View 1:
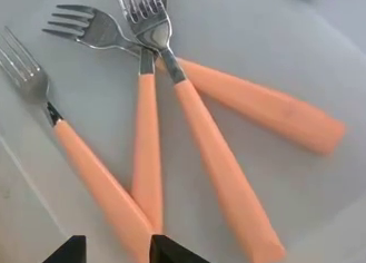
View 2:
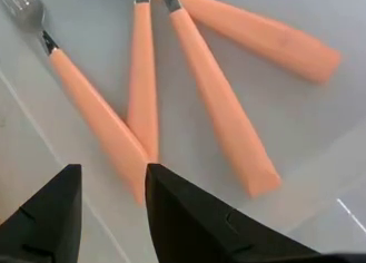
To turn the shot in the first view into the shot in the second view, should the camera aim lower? Yes
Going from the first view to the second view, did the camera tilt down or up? Down
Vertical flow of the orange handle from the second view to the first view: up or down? Down
